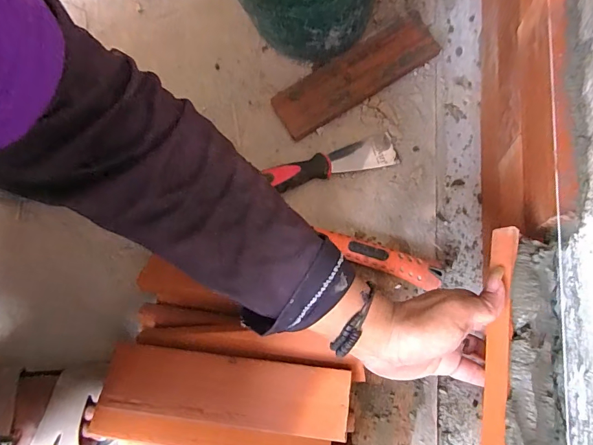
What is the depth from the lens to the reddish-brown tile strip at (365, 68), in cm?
54.5
